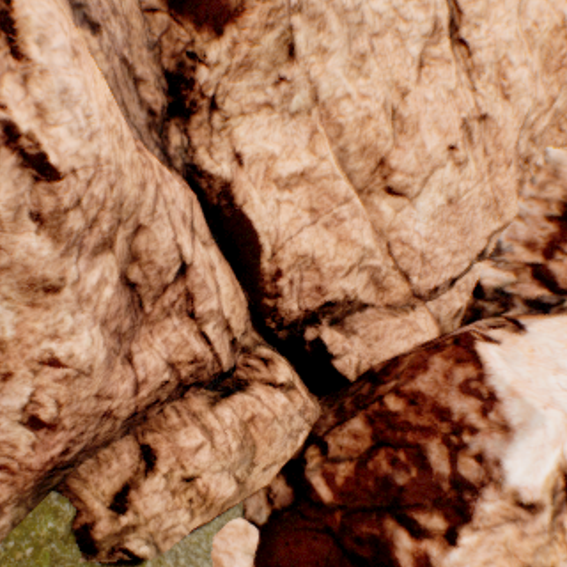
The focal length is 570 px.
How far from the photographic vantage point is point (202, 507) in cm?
589

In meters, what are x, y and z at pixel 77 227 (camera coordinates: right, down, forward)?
(-1.65, -0.42, 4.51)

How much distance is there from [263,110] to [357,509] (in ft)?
13.9

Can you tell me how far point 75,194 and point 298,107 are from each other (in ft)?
9.86

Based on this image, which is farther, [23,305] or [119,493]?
[119,493]

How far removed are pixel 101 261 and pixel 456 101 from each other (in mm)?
4878

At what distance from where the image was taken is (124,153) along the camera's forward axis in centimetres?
482

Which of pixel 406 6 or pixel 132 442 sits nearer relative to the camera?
pixel 132 442

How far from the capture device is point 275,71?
20.7 feet

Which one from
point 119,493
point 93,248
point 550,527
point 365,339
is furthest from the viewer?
point 365,339

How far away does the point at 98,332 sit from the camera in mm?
4986

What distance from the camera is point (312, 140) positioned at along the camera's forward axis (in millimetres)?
6669

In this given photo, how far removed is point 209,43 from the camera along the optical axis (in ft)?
19.4

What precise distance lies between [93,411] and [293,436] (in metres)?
2.52

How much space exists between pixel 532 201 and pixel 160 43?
5.54 metres

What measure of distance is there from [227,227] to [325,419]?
8.49 ft

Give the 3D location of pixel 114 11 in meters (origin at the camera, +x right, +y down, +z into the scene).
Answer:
(-1.54, -2.33, 5.46)

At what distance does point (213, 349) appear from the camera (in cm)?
622

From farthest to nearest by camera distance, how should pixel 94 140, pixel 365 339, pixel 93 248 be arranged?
pixel 365 339, pixel 93 248, pixel 94 140

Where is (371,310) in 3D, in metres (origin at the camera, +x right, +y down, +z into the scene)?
(1.08, 0.41, 7.46)

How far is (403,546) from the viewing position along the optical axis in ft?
16.8

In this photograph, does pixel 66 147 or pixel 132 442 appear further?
pixel 132 442

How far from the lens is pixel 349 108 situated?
6864 mm
